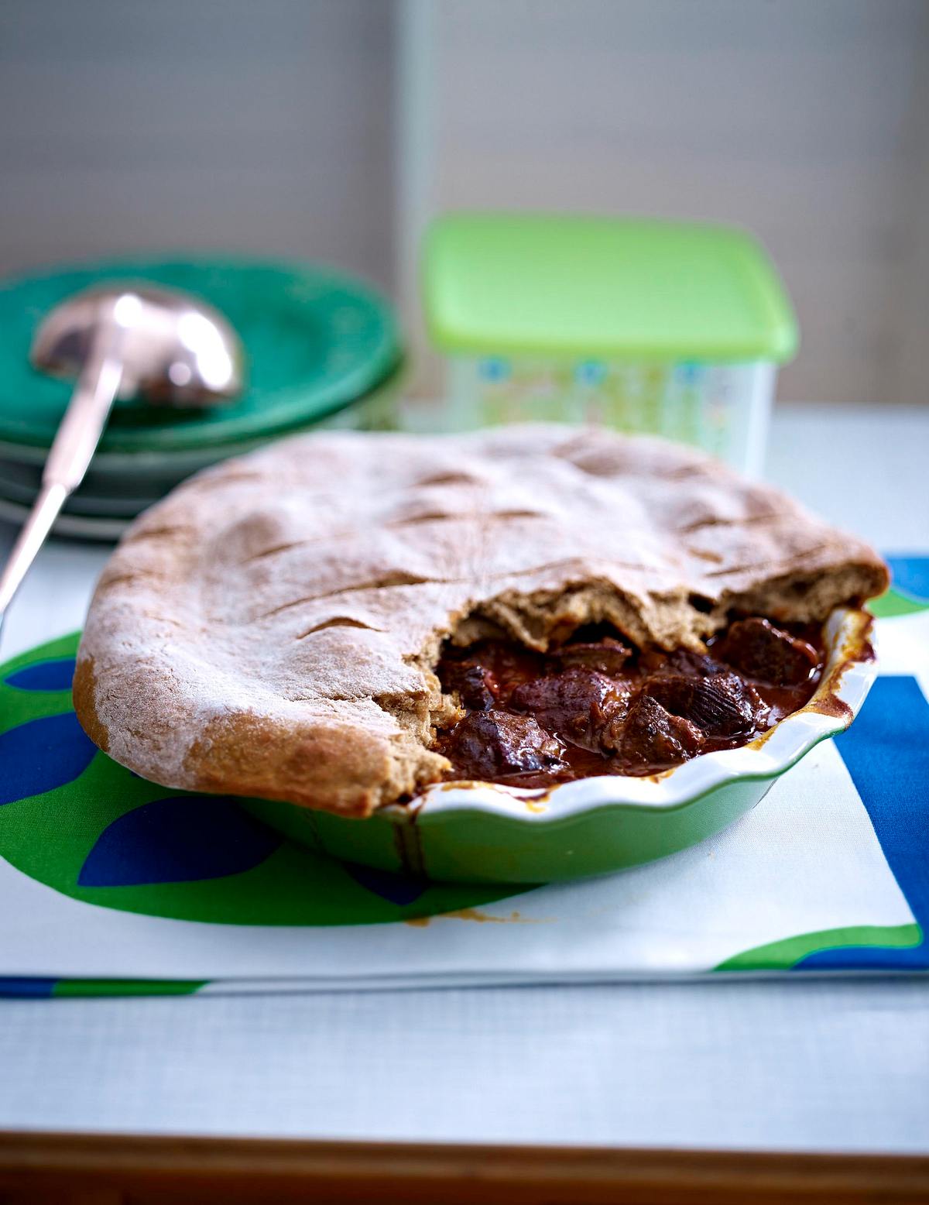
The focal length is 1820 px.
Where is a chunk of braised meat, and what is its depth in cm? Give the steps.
Pixel: (500, 745)
Edge pixels: (441, 743), (560, 749)
Span in the image = sqrt((560 - 441)^2 + (749 - 743)^2) = 119 px
Actual span ≈ 3.9 cm
Distance = focal length * actual span / span in the image = 1820 * 3.9 / 119 = 59.6 cm
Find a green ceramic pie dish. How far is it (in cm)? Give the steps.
Pixel: (591, 808)
Edge pixels: (292, 836), (861, 706)
Span in the image = sqrt((861 - 292)^2 + (836 - 706)^2) = 584 px
Actual span ≈ 18.1 cm
Distance = focal length * actual span / span in the image = 1820 * 18.1 / 584 = 56.4 cm
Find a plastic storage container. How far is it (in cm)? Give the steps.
Pixel: (608, 325)
Edge pixels: (424, 293), (790, 358)
Span in the image = sqrt((790 - 424)^2 + (358 - 293)^2) = 372 px
Actual span ≈ 17.7 cm
Distance = focal length * actual span / span in the image = 1820 * 17.7 / 372 = 86.6 cm
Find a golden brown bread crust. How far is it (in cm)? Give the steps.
Pixel: (400, 570)
Edge pixels: (75, 678), (864, 546)
Span in the image = sqrt((864 - 75)^2 + (678 - 546)^2) = 800 px
Actual span ≈ 29.1 cm
Distance = focal length * actual span / span in the image = 1820 * 29.1 / 800 = 66.2 cm
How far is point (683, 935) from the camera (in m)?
0.57
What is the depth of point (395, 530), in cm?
68.2
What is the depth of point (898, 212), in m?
1.16
